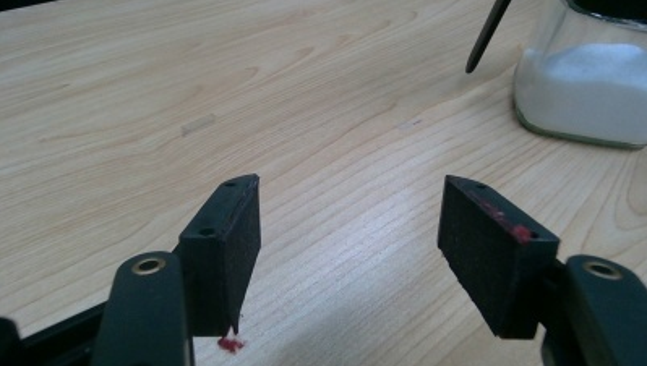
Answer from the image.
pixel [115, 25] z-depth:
12 in.
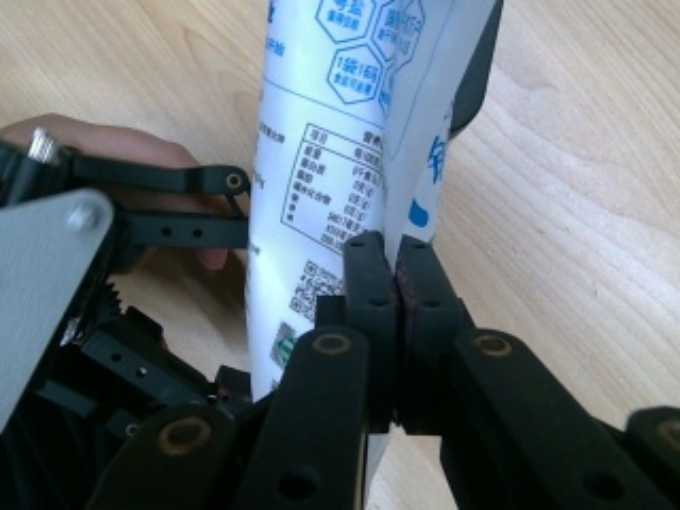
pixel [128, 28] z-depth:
10 in.
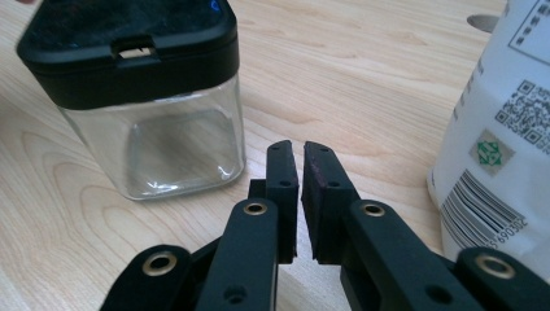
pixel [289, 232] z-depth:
3 in.
